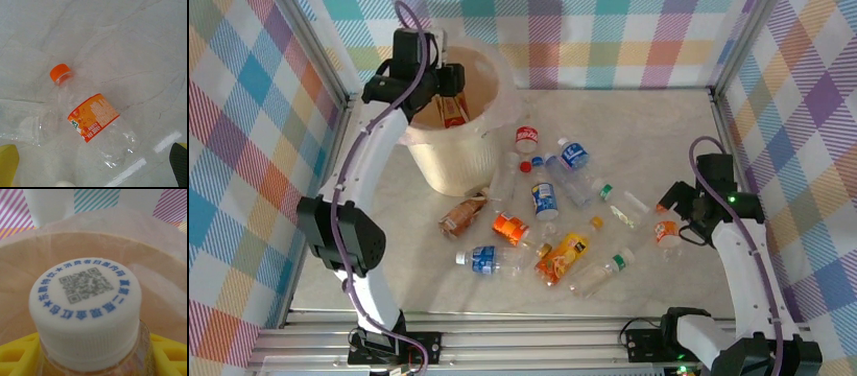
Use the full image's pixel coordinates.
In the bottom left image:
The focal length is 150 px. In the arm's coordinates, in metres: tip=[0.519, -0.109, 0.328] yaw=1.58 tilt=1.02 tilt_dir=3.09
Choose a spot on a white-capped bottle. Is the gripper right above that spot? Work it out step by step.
White-capped bottle: pixel (86, 317)
Spot straight below the gripper: (93, 340)
Gap right in the picture ~ -0.007 m
Gap up in the picture ~ -0.003 m
Picture right, in the arm's axes = (cos(yaw), sin(yaw)) = (cos(1.58), sin(1.58)) = (-0.009, 1.000)
Picture up, in the arm's axes = (-sin(yaw), cos(yaw)) = (-1.000, -0.009)
Move = gap right * picture right + gap up * picture up = -0.007 * (-0.009, 1.000) + (-0.003) * (-1.000, -0.009) = (0.003, -0.007) m
New position = tip + move = (0.519, -0.109) + (0.003, -0.007) = (0.522, -0.116) m
Distance to move = sqrt(0.003**2 + (-0.007)**2) = 0.008 m
Lined up (within 0.02 m)? 0.008 < 0.02, so yes
